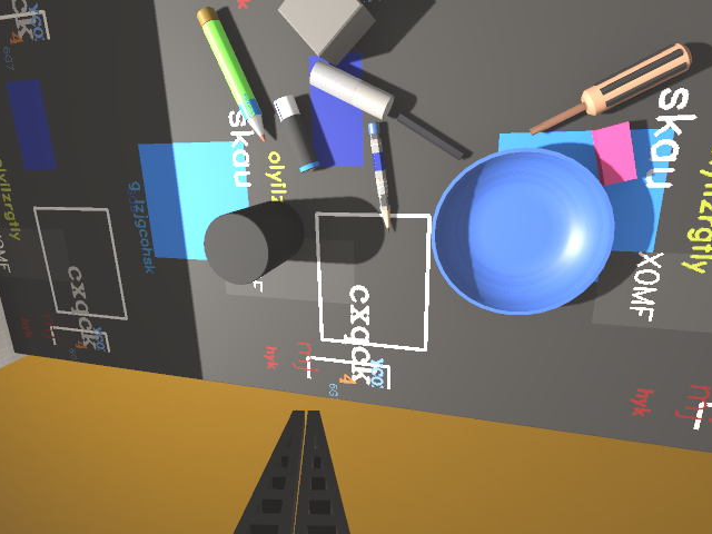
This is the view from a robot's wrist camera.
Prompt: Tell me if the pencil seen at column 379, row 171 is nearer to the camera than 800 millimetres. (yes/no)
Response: Yes.

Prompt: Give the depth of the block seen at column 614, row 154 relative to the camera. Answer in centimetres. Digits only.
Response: 32.6

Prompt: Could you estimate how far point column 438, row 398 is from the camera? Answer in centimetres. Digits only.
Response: 43.2

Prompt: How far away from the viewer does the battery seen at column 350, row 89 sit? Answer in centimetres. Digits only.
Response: 35.2

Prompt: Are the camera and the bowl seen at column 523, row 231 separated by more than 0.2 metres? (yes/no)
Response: Yes.

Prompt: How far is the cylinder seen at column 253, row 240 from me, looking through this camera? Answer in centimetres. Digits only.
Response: 34.6

